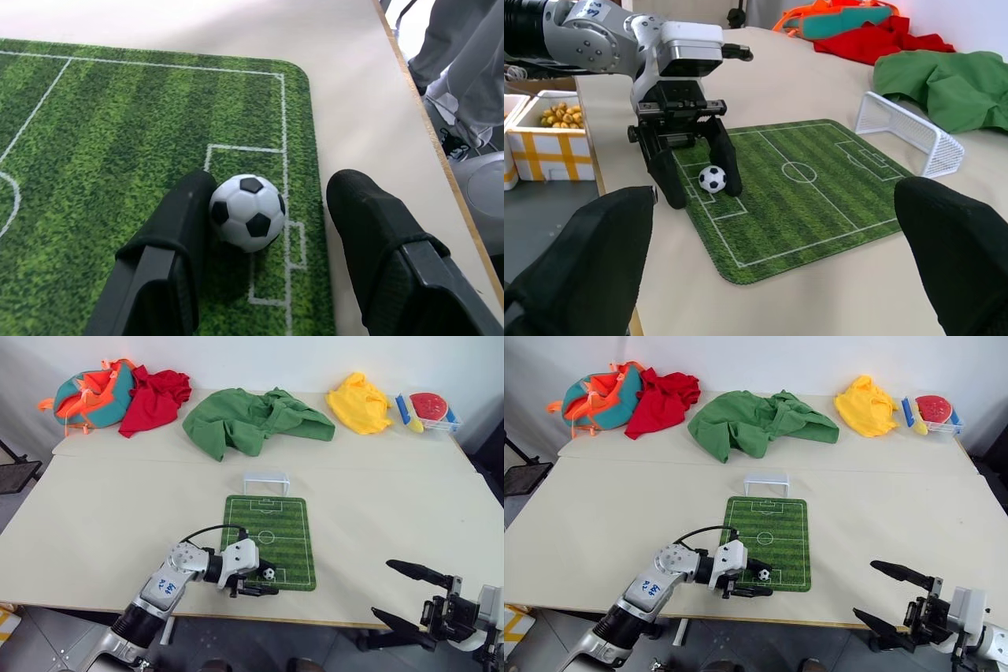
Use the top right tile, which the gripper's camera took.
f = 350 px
<question>The ball at pixel (711, 178): how wide? A rough figure will do.</question>
<answer>approximately 2 centimeters</answer>
<question>Give me the depth of the goal at pixel (909, 131). A rough figure will do.</question>
<answer>approximately 43 centimeters</answer>
<question>Estimate the real-world distance between the goal at pixel (909, 131) and the ball at pixel (711, 178). A rough figure will do.</question>
<answer>approximately 27 centimeters</answer>
<question>Please tell me the depth of the ball at pixel (711, 178) as seen from the camera. A rough figure will do.</question>
<answer>approximately 29 centimeters</answer>
